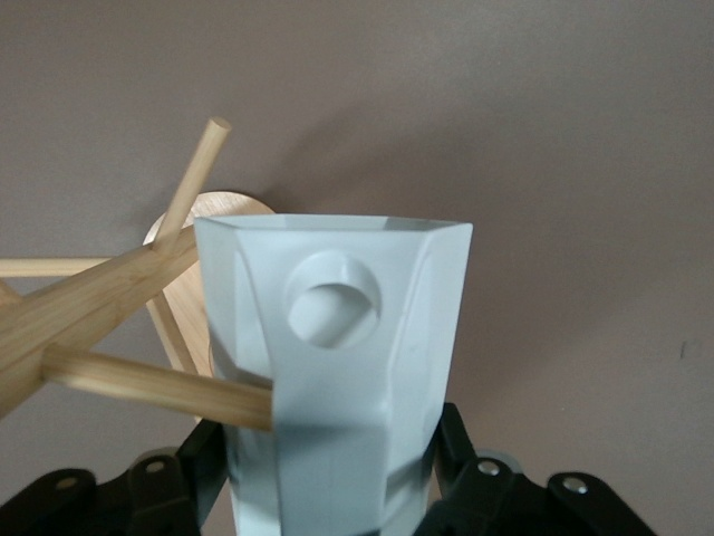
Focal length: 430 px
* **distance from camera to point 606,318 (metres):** 0.436
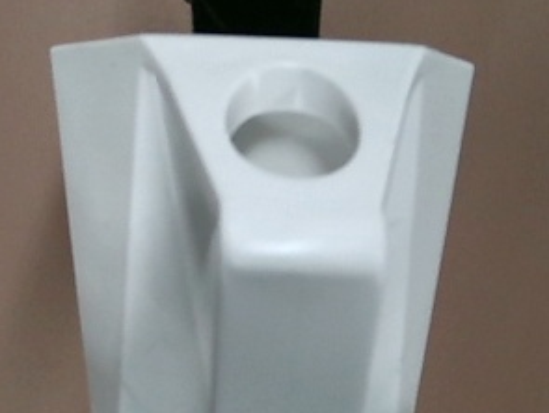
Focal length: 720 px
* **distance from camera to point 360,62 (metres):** 0.134
